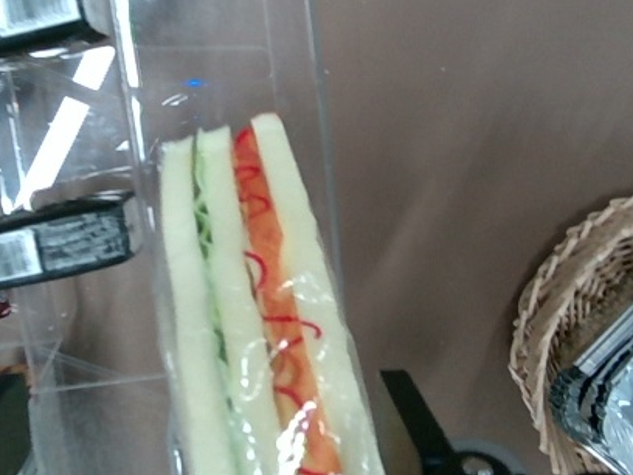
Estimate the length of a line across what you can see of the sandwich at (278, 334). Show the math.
Real size: about 5.4 cm
Edges: (170, 362), (341, 319)
Size in pixels = sqrt((341 - 170)^2 + (362 - 319)^2) = 176 px
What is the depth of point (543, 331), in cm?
35.2
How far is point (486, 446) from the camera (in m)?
0.428
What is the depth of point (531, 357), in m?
0.378
